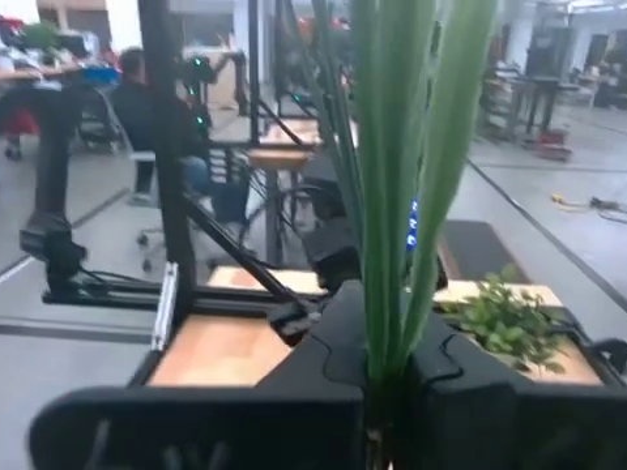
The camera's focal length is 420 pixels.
### The point at x=58, y=204 vs the point at x=123, y=313: is the first one nearer the camera?
[A] Yes
[B] No
A

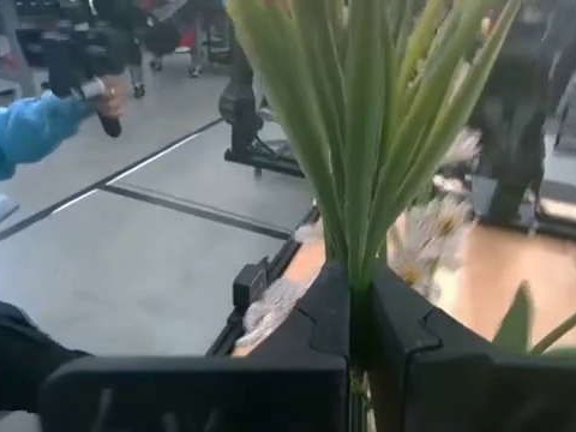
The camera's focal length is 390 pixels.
### The point at x=521, y=22 vs the point at x=311, y=257: is the first one nearer the camera?
[A] No
[B] Yes
B

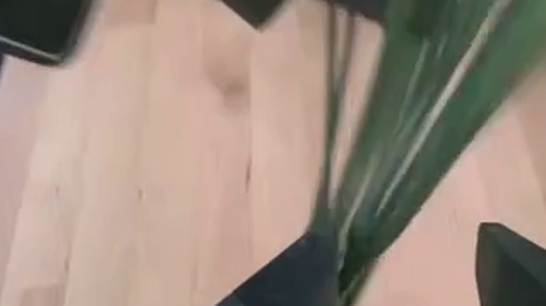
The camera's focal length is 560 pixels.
### The point at x=452, y=118 vs the point at x=194, y=185: is the first one nearer the camera?
[A] No
[B] Yes
B

